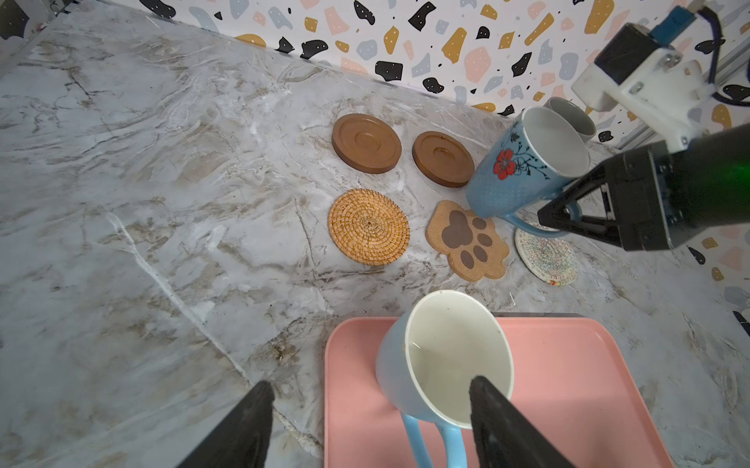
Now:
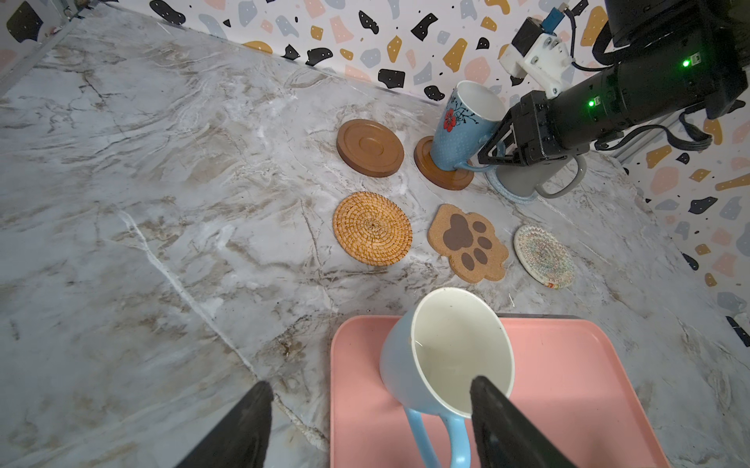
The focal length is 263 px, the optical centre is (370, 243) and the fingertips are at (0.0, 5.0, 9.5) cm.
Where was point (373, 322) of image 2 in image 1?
[369, 324]
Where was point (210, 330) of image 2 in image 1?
[200, 335]
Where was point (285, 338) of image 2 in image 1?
[278, 341]
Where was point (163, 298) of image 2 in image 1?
[152, 302]
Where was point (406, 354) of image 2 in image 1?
[401, 360]
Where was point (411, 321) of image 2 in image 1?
[406, 326]
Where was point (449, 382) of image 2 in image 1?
[444, 389]
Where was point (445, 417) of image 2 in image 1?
[441, 426]
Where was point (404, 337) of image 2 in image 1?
[399, 342]
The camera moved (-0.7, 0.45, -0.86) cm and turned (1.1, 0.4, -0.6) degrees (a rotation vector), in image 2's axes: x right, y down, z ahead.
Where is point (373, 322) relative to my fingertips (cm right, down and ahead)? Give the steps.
Match in image 1: (369, 324)
Lens distortion: small
With the camera's turn undone = (369, 324) rotated by (-1.1, -0.4, 0.6) degrees = (366, 330)
Shift in y = 330 - 322 = 8 px, too small to triangulate
Depth by eye ≈ 27.5 cm
Right of the camera ≈ 0.3 cm
Down from the camera ≈ 7.8 cm
Offset = (right, down, depth) - fingertips = (0.3, 7.8, 27.5) - (0.0, 5.0, 9.5) = (0.3, 2.8, 18.0) cm
Would the fingertips close on that exact spot? no
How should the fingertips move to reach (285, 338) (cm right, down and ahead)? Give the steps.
Match in image 1: (278, 341)
Lens distortion: small
With the camera's turn undone = (278, 341) rotated by (-1.1, -0.4, 0.6) degrees = (274, 346)
Shift in x = 274 - 285 = -11 px
Pixels from centre = 274 - 370 = -96 px
Depth = (focal length · move right - pixels from centre · move ahead) / shift = (263 · (-0.7) - (-96) · (-0.86)) / (-11) = (-184.1 - 82.56) / (-11) = -266.66 / (-11) = 24.2 cm
Right of the camera ≈ -7.9 cm
Down from the camera ≈ 8.2 cm
Offset = (right, down, depth) - fingertips = (-7.9, 8.2, 24.2) - (0.0, 5.0, 9.5) = (-7.9, 3.2, 14.7) cm
Would the fingertips close on that exact spot? no
